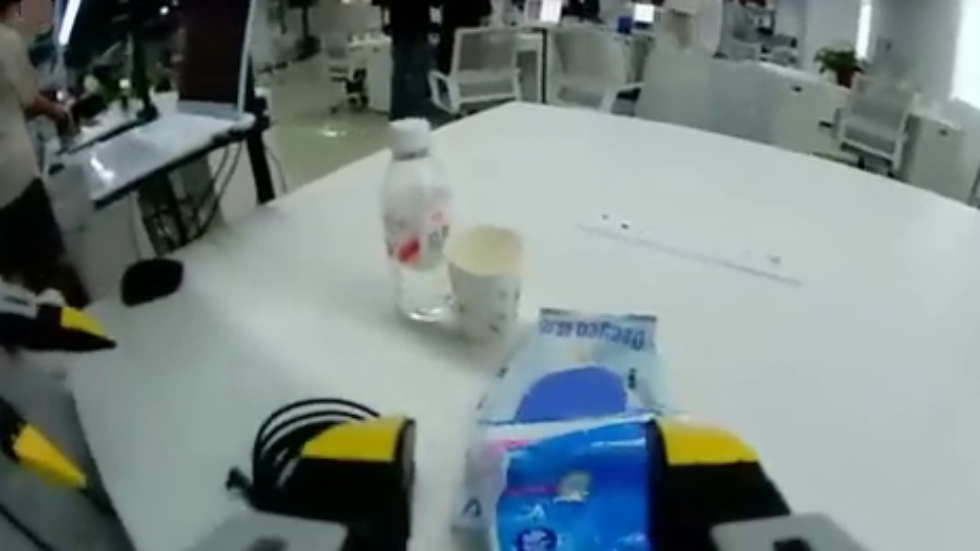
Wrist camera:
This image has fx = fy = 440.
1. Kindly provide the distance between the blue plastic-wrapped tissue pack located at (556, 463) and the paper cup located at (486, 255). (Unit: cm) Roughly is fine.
about 18 centimetres
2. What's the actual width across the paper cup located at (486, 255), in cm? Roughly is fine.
about 5 centimetres
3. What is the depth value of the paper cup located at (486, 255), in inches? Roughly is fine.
about 14 inches
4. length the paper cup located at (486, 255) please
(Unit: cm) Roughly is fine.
about 10 centimetres
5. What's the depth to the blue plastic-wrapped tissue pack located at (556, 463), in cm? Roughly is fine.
about 21 centimetres
